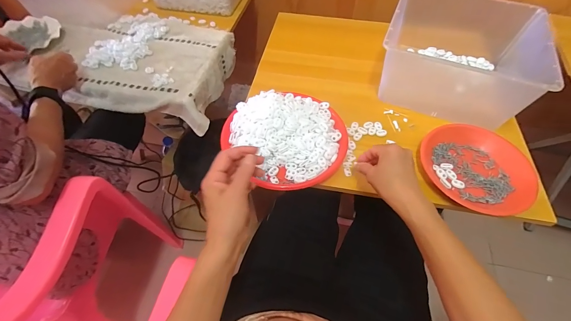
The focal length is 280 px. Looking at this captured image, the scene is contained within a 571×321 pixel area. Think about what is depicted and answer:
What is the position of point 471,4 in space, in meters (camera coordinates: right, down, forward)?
(0.460, -0.385, 0.686)

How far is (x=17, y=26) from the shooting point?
73.1 centimetres

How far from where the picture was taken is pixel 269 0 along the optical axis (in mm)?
986

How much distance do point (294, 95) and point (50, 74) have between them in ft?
1.60

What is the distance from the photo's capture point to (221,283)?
33.2cm

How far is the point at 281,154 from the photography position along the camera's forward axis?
523 mm

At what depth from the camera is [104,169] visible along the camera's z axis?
622mm

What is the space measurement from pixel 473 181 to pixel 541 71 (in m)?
0.25

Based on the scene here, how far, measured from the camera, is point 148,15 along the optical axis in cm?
80.3

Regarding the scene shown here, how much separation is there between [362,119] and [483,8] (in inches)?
16.69

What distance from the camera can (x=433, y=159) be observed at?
0.53m

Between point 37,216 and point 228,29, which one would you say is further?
point 228,29

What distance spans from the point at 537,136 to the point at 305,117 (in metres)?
0.91

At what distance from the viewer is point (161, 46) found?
734 millimetres

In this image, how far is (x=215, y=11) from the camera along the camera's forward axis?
82.1 centimetres

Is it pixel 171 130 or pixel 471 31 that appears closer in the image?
pixel 471 31

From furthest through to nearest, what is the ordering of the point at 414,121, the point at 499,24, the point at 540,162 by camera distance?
1. the point at 540,162
2. the point at 499,24
3. the point at 414,121

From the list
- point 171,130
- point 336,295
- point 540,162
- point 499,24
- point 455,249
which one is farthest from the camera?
point 171,130

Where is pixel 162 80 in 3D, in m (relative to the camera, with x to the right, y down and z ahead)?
(-0.287, -0.186, 0.649)

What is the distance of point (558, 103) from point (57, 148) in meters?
1.34

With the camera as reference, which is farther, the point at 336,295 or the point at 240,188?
the point at 336,295

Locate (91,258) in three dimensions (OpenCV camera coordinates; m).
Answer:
(-0.393, 0.199, 0.562)

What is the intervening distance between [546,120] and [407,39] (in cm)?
56.4
